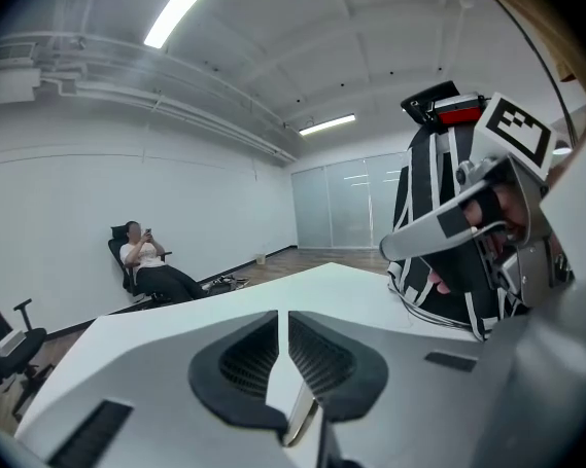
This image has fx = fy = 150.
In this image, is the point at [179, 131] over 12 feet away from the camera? no
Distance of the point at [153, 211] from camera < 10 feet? yes
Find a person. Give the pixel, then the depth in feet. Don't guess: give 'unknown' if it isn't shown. [146, 260], 4.3 feet
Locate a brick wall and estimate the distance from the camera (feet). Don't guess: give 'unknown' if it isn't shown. unknown
